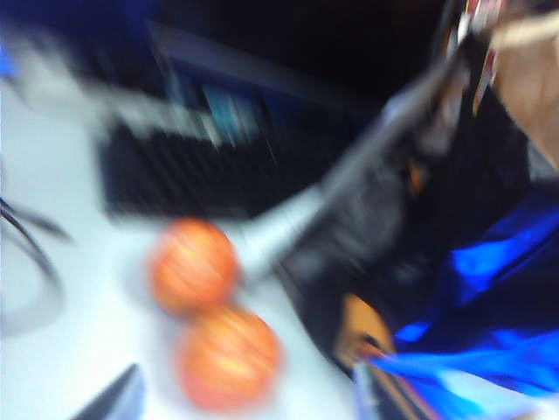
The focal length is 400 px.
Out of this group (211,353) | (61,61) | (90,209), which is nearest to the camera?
(211,353)

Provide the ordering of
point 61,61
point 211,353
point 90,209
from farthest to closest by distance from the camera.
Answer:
point 61,61 > point 90,209 > point 211,353

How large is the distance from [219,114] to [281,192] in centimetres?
16.1

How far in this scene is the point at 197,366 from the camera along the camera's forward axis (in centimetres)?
26.6

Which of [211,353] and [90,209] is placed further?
[90,209]

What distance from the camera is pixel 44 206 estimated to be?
35.6cm

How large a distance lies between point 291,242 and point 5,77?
37.3cm

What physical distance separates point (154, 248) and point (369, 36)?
34.3 cm

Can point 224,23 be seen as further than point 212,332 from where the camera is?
Yes

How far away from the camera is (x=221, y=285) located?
32.4 centimetres

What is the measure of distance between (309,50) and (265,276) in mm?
263

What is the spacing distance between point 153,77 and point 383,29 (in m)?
0.29

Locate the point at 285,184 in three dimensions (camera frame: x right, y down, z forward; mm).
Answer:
(-2, -34, 496)

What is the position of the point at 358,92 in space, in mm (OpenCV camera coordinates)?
(96, -159, 530)

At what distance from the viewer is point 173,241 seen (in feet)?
1.02

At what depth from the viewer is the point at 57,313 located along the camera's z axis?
299 mm

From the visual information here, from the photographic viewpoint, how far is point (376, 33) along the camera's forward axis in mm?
474

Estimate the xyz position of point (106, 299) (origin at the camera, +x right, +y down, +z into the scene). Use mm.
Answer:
(-147, 72, 324)

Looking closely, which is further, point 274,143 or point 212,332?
point 274,143

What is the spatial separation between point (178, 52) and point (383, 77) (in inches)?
10.31

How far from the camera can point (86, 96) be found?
474 mm

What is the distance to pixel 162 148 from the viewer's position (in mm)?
433

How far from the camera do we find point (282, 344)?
1.227 feet
